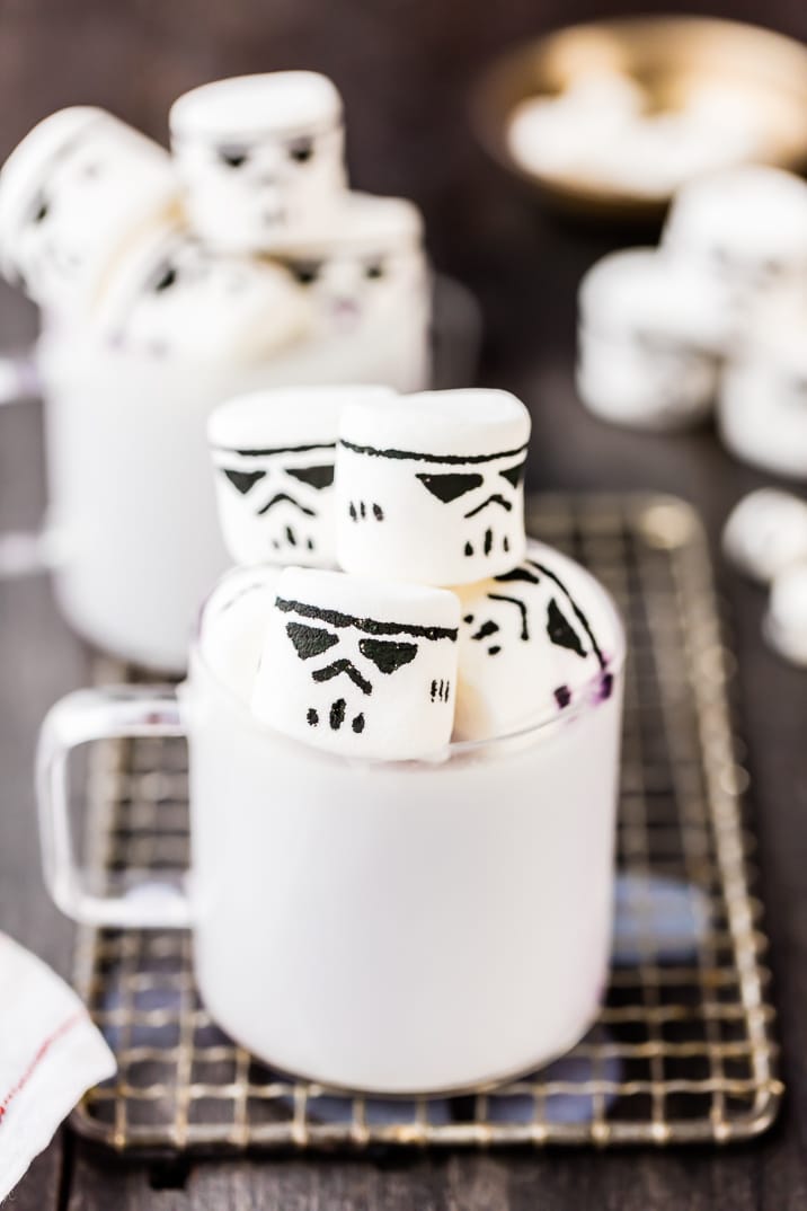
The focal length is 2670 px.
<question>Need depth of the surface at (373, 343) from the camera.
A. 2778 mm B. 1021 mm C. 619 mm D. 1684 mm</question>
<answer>C</answer>
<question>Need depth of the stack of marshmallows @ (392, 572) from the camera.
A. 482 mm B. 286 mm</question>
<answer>A</answer>
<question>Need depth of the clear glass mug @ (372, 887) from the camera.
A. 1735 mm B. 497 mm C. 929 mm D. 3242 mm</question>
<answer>B</answer>
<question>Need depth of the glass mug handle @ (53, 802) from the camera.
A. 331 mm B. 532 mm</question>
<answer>B</answer>
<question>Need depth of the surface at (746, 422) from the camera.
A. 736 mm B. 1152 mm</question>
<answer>A</answer>
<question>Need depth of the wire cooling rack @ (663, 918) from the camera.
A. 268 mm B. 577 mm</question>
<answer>B</answer>
